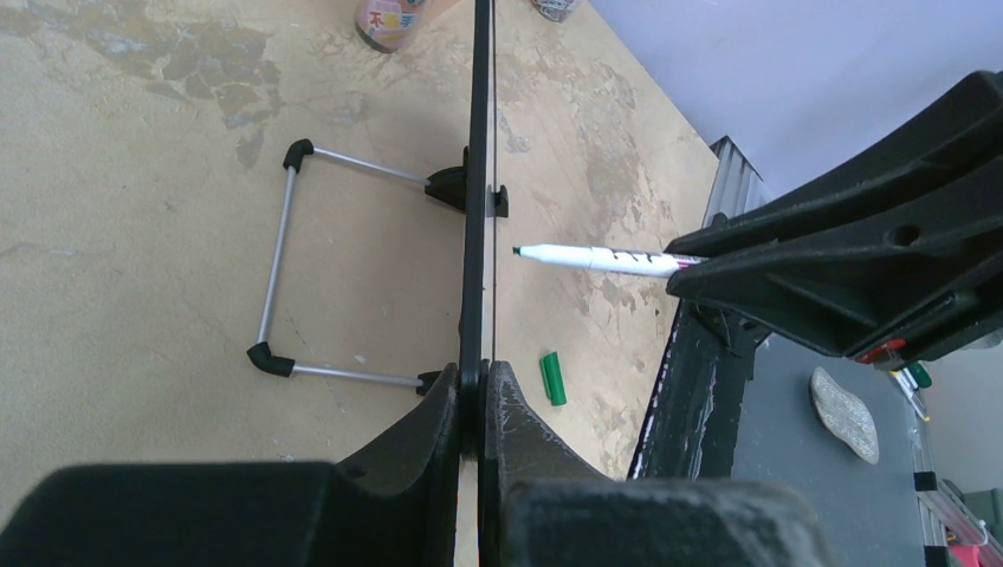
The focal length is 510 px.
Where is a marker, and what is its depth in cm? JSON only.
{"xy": [590, 258], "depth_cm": 20.7}
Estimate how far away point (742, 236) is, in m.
0.209
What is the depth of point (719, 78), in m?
0.748
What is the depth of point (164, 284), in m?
0.266
